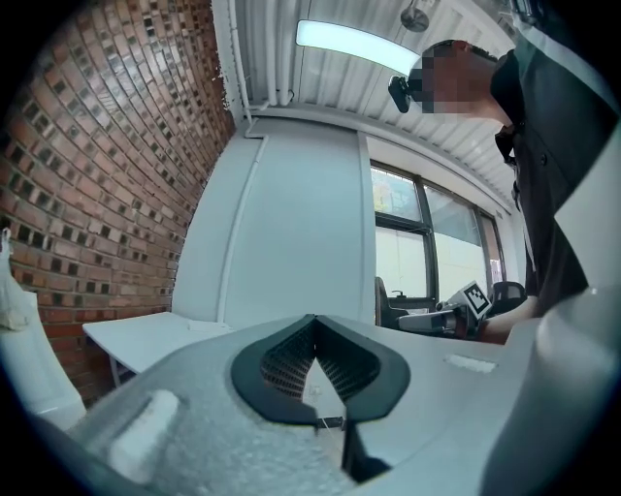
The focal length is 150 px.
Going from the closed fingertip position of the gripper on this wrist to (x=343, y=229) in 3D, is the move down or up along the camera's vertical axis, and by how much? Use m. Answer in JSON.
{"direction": "up", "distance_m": 0.154}

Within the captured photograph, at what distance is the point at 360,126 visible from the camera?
1.31 m

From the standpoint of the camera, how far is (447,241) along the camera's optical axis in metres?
1.57

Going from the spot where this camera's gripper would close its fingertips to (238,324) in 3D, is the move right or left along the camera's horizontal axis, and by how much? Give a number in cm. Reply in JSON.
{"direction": "left", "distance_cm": 46.5}

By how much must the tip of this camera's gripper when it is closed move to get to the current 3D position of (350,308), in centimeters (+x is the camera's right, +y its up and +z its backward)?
(22.9, -36.6, -77.0)

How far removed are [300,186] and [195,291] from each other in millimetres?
1042

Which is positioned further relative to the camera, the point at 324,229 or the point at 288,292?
the point at 324,229

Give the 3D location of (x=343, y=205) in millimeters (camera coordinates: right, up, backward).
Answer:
(222, 284, -1081)

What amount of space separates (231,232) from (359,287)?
92.2 centimetres

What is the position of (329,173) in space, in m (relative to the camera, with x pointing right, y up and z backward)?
(0.131, 0.580, -1.155)

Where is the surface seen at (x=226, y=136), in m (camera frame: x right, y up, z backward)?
(-0.809, 0.998, -1.067)

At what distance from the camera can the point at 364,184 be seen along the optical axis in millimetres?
1147

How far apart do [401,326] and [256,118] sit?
1978mm

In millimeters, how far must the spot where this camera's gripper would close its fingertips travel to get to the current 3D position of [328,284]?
828

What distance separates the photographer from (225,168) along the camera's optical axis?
1.05 m

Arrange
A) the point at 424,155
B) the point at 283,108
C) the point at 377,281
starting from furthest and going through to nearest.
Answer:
the point at 424,155 > the point at 283,108 > the point at 377,281

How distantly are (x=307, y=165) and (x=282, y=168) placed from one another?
0.672 feet

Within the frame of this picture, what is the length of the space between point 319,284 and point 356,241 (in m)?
0.40

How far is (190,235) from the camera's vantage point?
0.86m

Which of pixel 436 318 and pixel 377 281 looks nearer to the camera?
pixel 436 318

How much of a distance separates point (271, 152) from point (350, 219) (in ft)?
2.97

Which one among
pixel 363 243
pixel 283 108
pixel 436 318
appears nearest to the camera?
pixel 436 318

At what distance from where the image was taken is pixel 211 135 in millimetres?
857

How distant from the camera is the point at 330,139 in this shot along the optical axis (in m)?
1.29

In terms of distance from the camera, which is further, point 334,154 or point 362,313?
point 334,154

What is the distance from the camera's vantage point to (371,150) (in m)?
1.52

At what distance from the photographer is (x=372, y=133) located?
4.457 feet
